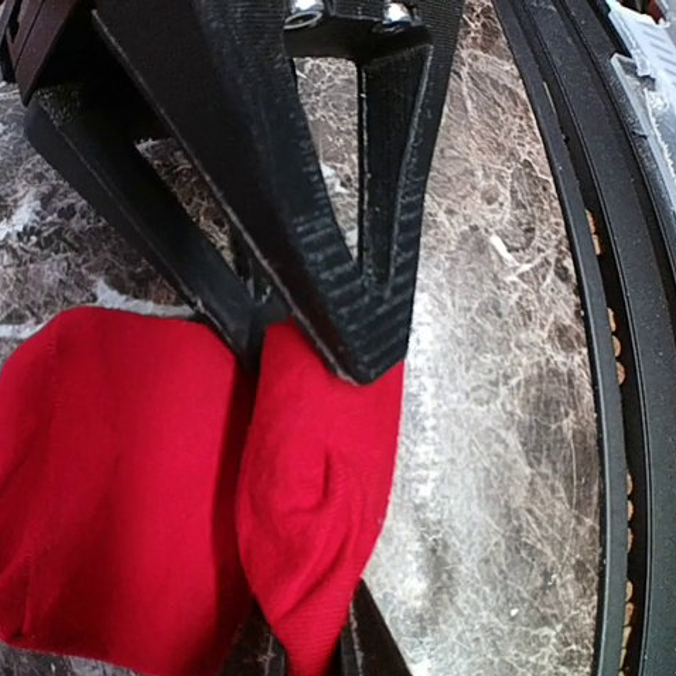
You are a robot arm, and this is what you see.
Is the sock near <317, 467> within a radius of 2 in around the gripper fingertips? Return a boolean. true
